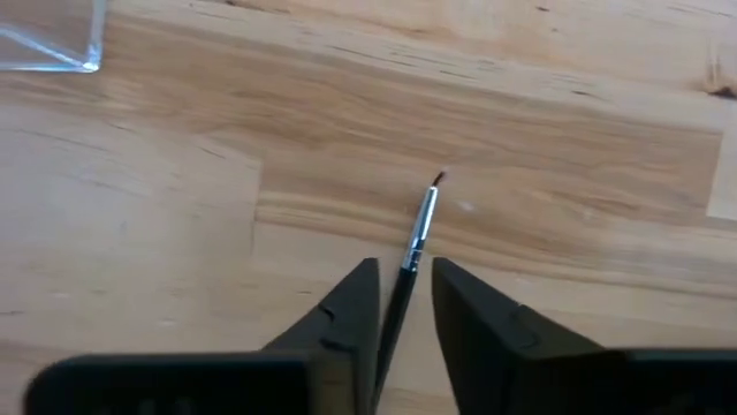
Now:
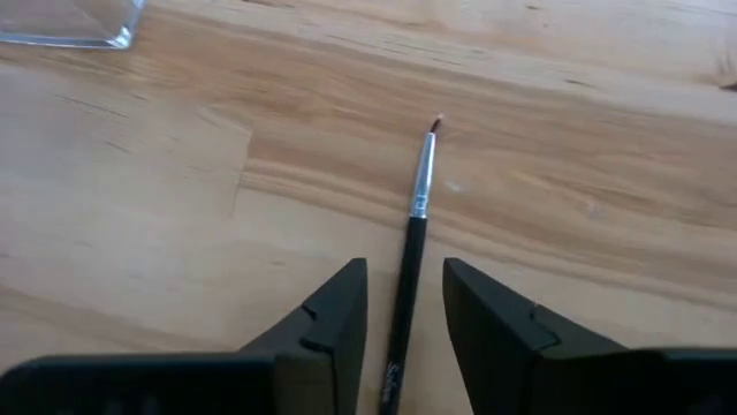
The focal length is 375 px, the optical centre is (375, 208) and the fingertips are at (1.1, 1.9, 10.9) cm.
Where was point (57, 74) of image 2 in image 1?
[16, 104]
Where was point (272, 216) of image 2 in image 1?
[293, 248]
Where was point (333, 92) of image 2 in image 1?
[343, 114]
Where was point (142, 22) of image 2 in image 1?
[107, 34]
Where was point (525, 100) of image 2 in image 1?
[534, 114]
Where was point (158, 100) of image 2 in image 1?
[147, 131]
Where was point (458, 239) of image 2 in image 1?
[465, 254]
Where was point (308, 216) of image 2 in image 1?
[327, 245]
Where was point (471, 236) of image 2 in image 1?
[477, 250]
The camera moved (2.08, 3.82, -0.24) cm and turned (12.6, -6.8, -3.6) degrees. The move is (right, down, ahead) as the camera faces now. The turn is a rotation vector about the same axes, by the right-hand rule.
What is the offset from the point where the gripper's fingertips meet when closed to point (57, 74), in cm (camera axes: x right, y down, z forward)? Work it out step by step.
Match in image 1: (16, 104)
Lens distortion: small
With the camera's turn undone = (16, 104) rotated by (-12.6, 6.8, 3.6) degrees = (108, 177)
Disparity in y = 177 − 74 = 103 px
Pixels from centre = 177 − 208 = -31 px
Depth = (focal length × move down − pixels from centre × move ahead) ÷ disparity = (375 × 3.82 − (-31) × (-0.24)) ÷ 103 = (1432.5 − 7.44) ÷ 103 = 1425.06 ÷ 103 = 13.8 cm
Right of the camera ≈ -11.9 cm
Down from the camera ≈ -5.0 cm
Offset = (right, down, depth) − fingertips = (-11.9, -5.0, 13.8) − (1.1, 1.9, 10.9) = (-13.0, -6.9, 2.9) cm
If I closed now, would that point be between the fingertips? no
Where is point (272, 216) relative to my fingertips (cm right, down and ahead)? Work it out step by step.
Match in image 1: (293, 248)
Lens distortion: small
With the camera's turn undone = (293, 248) rotated by (-12.6, 6.8, 3.6) degrees = (331, 329)
Disparity in y = 329 − 216 = 113 px
Pixels from centre = 329 − 208 = 121 px
Depth = (focal length × move down − pixels from centre × move ahead) ÷ disparity = (375 × 3.82 − 121 × (-0.24)) ÷ 113 = (1432.5 − (-29.04)) ÷ 113 = 1461.54 ÷ 113 = 12.9 cm
Right of the camera = (x − centre x) × depth ÷ focal length = (272 − 375) × 12.9 ÷ 375 = -3.5 cm
Down from the camera = (y − centre y) × depth ÷ focal length = (216 − 208) × 12.9 ÷ 375 = 0.3 cm
Offset = (right, down, depth) − fingertips = (-3.5, 0.3, 12.9) − (1.1, 1.9, 10.9) = (-4.6, -1.6, 2.0) cm
If I closed now, would that point be between the fingertips? no
